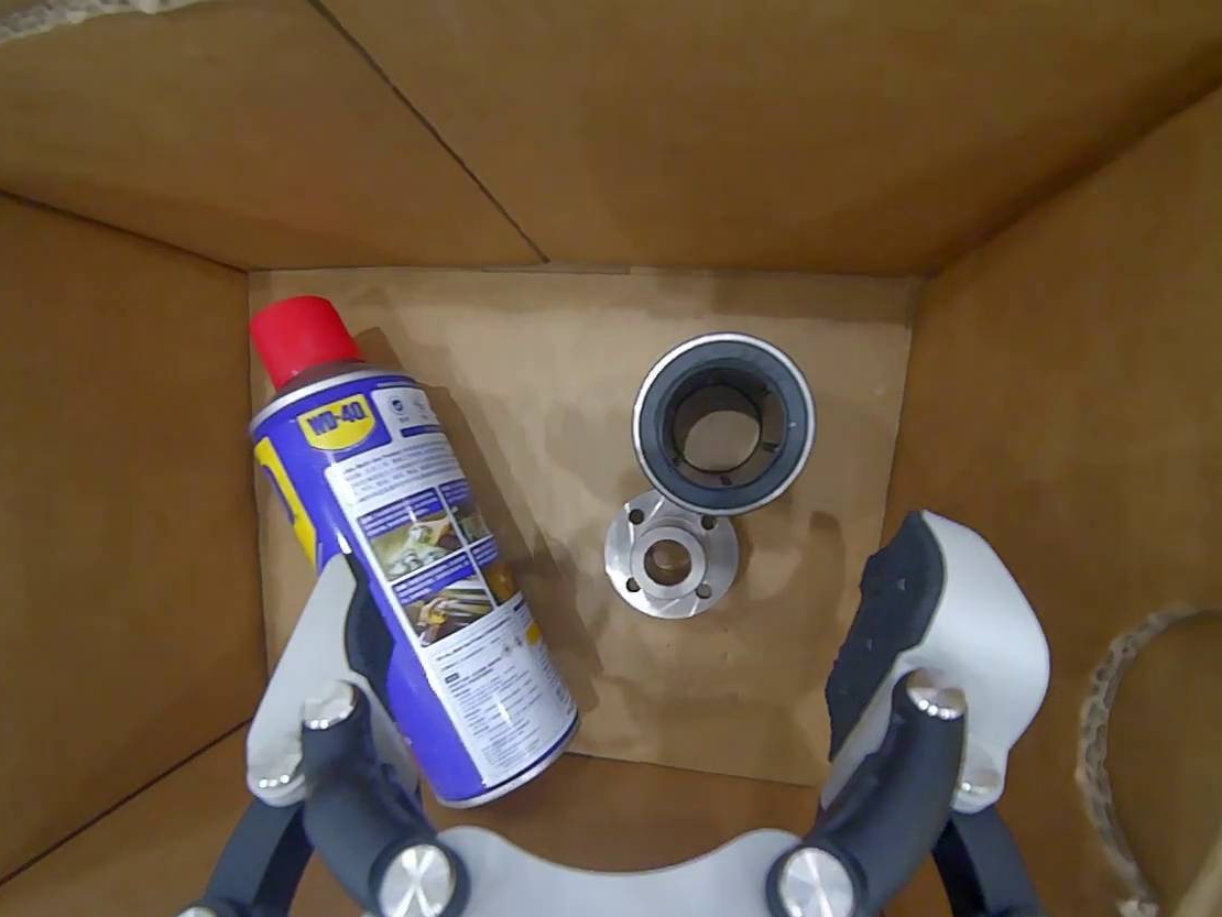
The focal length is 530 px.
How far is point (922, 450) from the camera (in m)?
0.180
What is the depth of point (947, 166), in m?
0.111
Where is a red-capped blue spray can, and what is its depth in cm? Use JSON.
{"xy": [414, 559], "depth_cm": 17.7}
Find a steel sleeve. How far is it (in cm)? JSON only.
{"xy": [724, 419], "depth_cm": 21.3}
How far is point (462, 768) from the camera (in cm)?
18.3
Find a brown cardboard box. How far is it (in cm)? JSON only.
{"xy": [724, 128], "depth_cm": 10.8}
